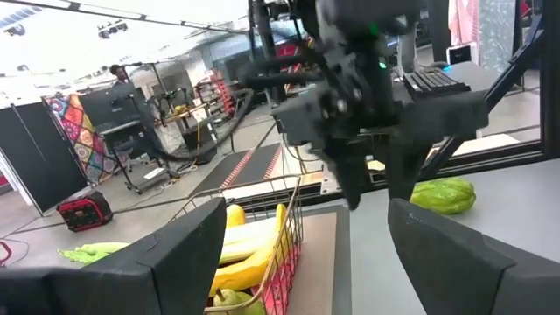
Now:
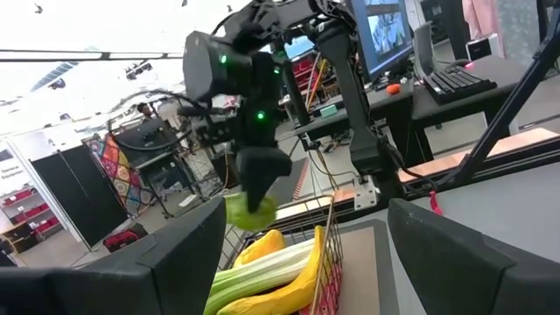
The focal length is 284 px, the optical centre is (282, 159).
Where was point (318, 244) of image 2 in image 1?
[278, 222]
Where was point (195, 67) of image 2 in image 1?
moved
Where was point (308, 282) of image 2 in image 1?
[263, 260]
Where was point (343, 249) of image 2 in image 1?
[304, 231]
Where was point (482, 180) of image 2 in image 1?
[446, 177]
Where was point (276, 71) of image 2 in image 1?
moved
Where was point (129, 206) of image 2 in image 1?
[90, 173]
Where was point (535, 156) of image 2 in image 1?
[497, 158]
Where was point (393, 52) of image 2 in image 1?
hidden
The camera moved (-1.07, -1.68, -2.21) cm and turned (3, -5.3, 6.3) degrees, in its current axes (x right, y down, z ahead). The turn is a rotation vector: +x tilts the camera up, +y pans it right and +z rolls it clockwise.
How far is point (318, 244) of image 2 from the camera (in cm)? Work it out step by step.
Same point in image 1: (278, 222)
Lens distortion: small
Corrected for the turn = (278, 222) rotated by (-3, 5.3, -6.3) degrees = (312, 237)
Shift in y = 237 - 244 = -7 px, too small to triangulate
Estimated depth ≈ 43.8 cm
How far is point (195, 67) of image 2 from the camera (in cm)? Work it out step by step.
Same point in image 1: it moved, so can't triangulate
Estimated depth ≈ 32.8 cm
